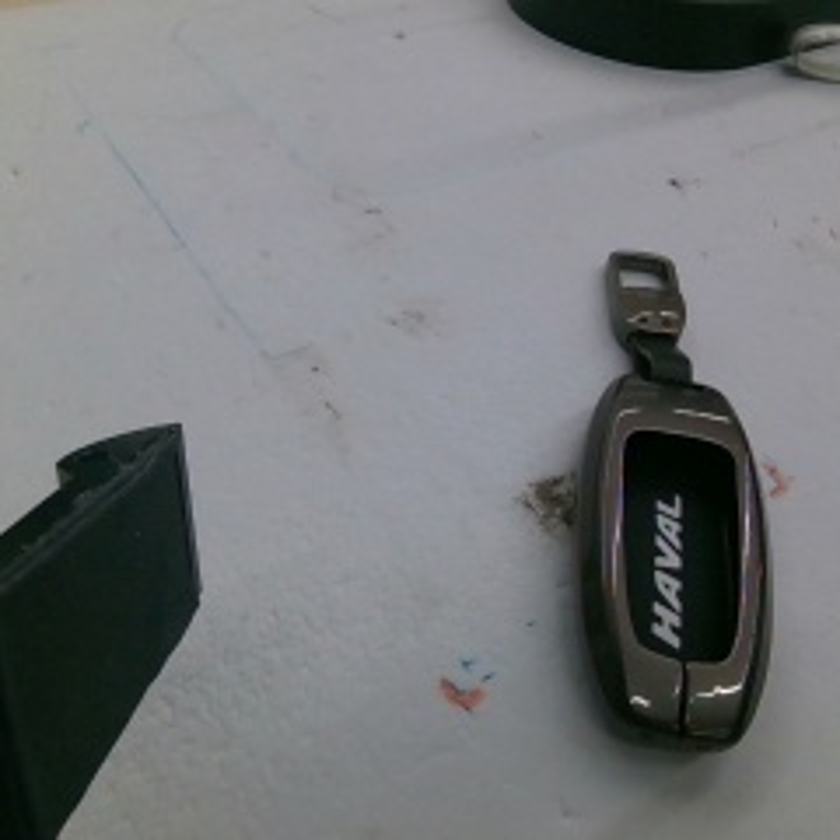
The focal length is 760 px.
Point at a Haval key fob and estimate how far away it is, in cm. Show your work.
Location: (677, 568)
Endpoints: (579, 500), (757, 500)
Apparent span = 757 - 579 = 178 px
Physical span ≈ 4.0 cm
Distance from the camera = focal length * physical span / apparent span = 760 * 4.0 / 178 = 17.1 cm
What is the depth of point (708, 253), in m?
0.260
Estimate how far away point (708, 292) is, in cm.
24.6
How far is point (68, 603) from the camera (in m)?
0.067
